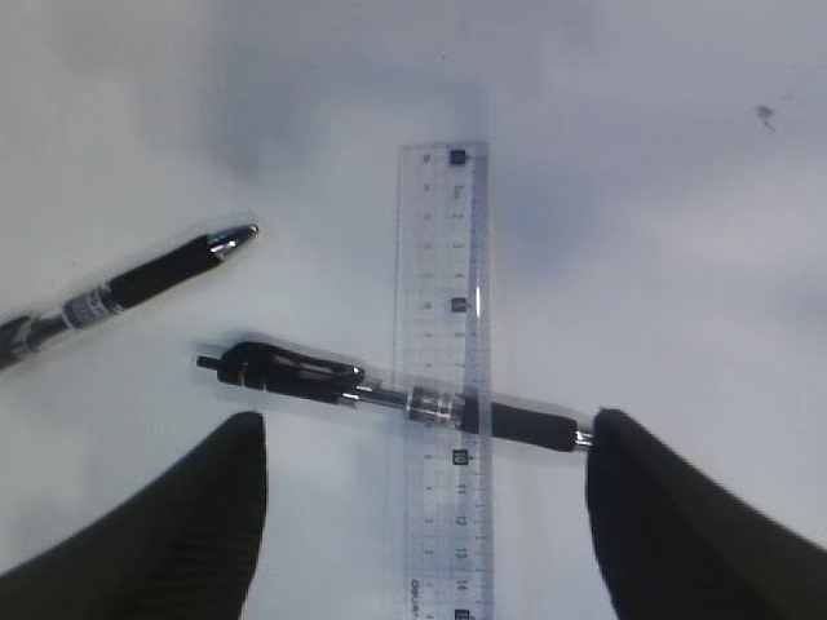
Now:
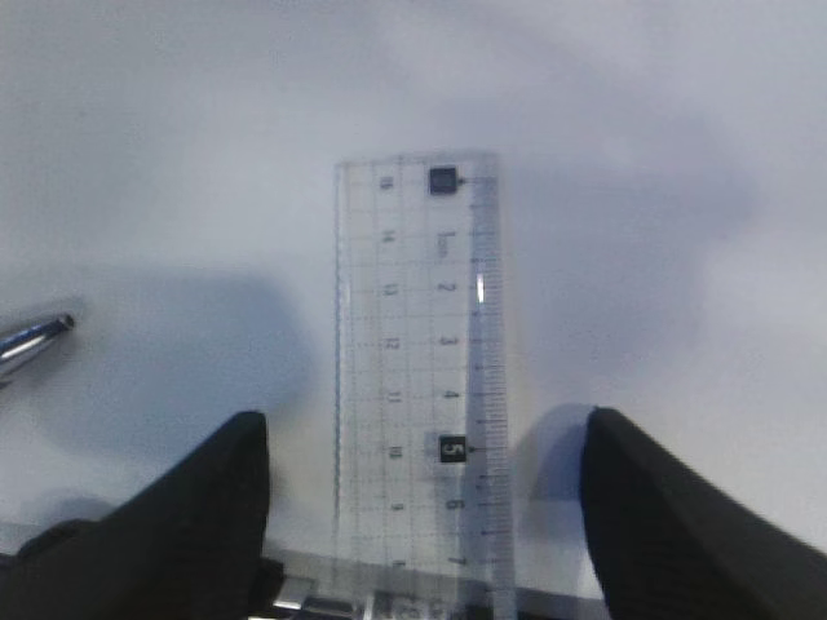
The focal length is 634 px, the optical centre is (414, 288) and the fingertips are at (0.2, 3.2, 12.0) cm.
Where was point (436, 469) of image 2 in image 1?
[449, 315]
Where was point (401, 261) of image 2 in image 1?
[433, 201]
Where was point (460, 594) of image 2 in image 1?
[462, 389]
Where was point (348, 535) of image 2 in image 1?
[400, 354]
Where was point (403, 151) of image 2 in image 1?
[436, 140]
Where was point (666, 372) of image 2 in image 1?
[573, 268]
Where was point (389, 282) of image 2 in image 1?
[427, 212]
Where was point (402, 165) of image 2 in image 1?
[435, 148]
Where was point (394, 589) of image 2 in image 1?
[425, 383]
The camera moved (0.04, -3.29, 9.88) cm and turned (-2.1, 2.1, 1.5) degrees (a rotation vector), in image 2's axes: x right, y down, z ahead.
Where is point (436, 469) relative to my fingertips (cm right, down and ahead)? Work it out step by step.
In image 1: (449, 315)
Lens distortion: small
Corrected for the turn = (449, 315) rotated by (2.1, -2.1, -1.5) degrees = (426, 291)
Disparity in y = 291 − 469 = -178 px
Pixels from centre = 291 − 288 = 3 px
Depth = (focal length × move down − pixels from centre × move ahead) / disparity = (634 × (-3.29) − 3 × 9.88) / (-178) = (-2085.86 − 29.64) / (-178) = -2115.5 / (-178) = 11.9 cm
Right of the camera = (x − centre x) × depth / focal length = (436 − 414) × 11.9 / 634 = 0.4 cm
Down from the camera = (y − centre y) × depth / focal length = (469 − 288) × 11.9 / 634 = 3.4 cm
From the fingertips = (right, down, depth) − fingertips = (0.4, 3.4, 11.9) − (0.2, 3.2, 12.0) = (0.2, 0.2, -0.1) cm
Would the fingertips close on that exact spot? yes
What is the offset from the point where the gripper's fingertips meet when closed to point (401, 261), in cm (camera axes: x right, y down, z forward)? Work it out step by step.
In image 1: (433, 201)
Lens distortion: small
Corrected for the turn = (433, 201) rotated by (2.1, -2.1, -1.5) degrees = (407, 177)
Disparity in y = 177 − 261 = -84 px
Pixels from centre = 177 − 288 = -111 px
Depth = (focal length × move down − pixels from centre × move ahead) / disparity = (634 × (-3.29) − (-111) × 9.88) / (-84) = (-2085.86 − (-1096.68)) / (-84) = -989.18 / (-84) = 11.8 cm
Right of the camera = (x − centre x) × depth / focal length = (401 − 414) × 11.8 / 634 = -0.2 cm
Down from the camera = (y − centre y) × depth / focal length = (261 − 288) × 11.8 / 634 = -0.5 cm
From the fingertips = (right, down, depth) − fingertips = (-0.2, -0.5, 11.8) − (0.2, 3.2, 12.0) = (-0.4, -3.7, -0.2) cm
Would the fingertips close on that exact spot? no
